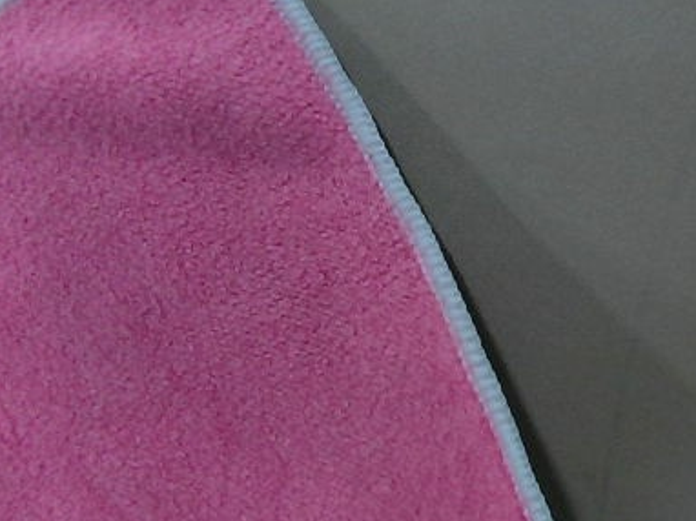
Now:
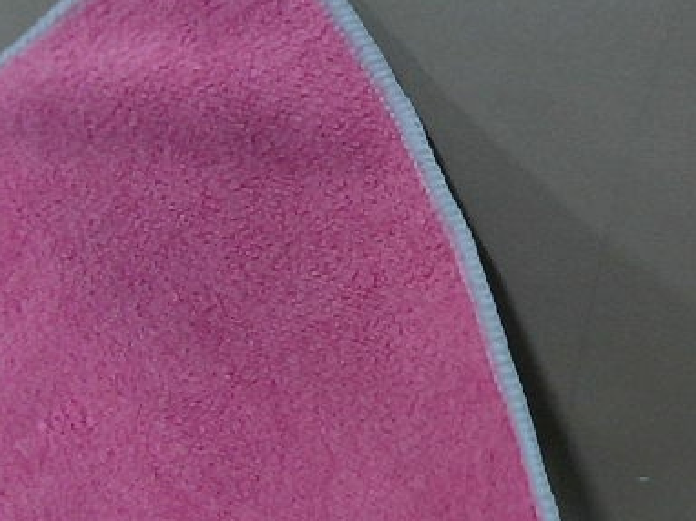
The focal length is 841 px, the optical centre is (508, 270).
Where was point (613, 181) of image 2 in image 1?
[650, 246]
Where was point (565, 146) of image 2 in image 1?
[598, 209]
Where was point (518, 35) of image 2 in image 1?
[546, 91]
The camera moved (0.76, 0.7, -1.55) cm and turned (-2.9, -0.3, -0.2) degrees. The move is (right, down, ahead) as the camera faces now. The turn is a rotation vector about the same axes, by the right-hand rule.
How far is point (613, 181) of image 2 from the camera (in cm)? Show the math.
Same point in image 1: (650, 246)
Lens distortion: small
With the camera's turn undone = (650, 246) rotated by (2.9, 0.3, 0.2) degrees = (655, 204)
Parallax in x = 655 − 613 = 42 px
Pixels from centre = 655 − 508 = 147 px
Depth = (focal length × move right − pixels from centre × move ahead) / parallax = (841 × 0.76 − 147 × (-1.55)) / 42 = (639.16 − (-227.85)) / 42 = 867.01 / 42 = 20.6 cm
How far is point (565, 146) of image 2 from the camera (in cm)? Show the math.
Same point in image 1: (598, 209)
Lens distortion: small
With the camera's turn undone = (598, 209) rotated by (2.9, 0.3, 0.2) degrees = (603, 166)
Parallax in x = 603 − 565 = 38 px
Pixels from centre = 603 − 508 = 95 px
Depth = (focal length × move right − pixels from centre × move ahead) / parallax = (841 × 0.76 − 95 × (-1.55)) / 38 = (639.16 − (-147.25)) / 38 = 786.41 / 38 = 20.7 cm
